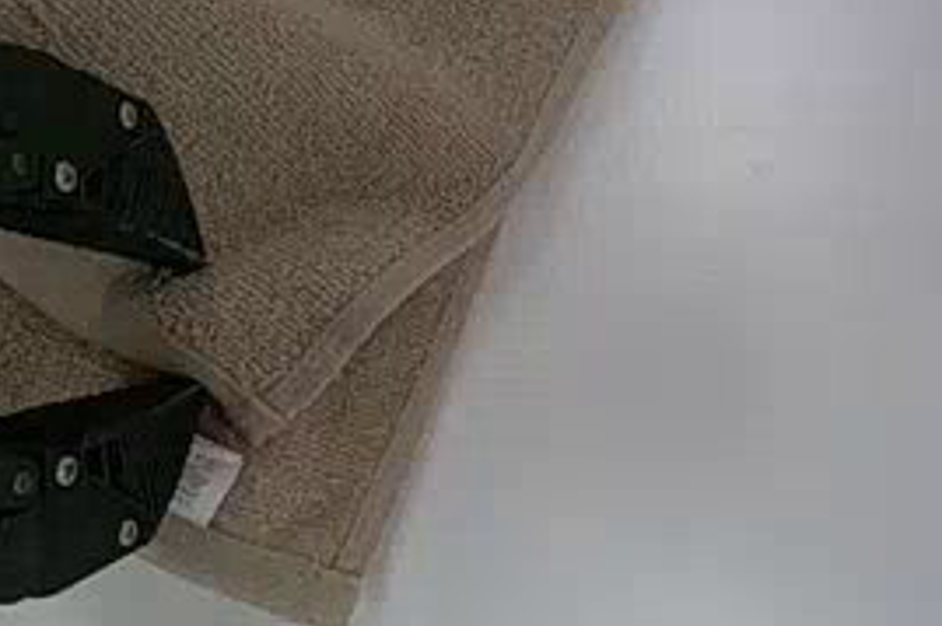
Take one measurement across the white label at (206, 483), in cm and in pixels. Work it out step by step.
True span ≈ 2.1 cm
Opposite edges: (192, 523), (220, 444)
Span in the image = √((220 − 192)² + (523 − 444)²) = 84 px
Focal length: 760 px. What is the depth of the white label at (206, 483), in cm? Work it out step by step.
Distance from the camera = focal length × true span ÷ span in the image = 760 × 2.1 ÷ 84 = 19.0 cm
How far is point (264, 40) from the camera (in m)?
0.200
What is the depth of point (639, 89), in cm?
27.7
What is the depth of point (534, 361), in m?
0.241
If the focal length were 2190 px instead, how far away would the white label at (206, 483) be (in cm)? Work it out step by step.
Distance from the camera = focal length × true span ÷ span in the image = 2190 × 2.1 ÷ 84 = 54.8 cm
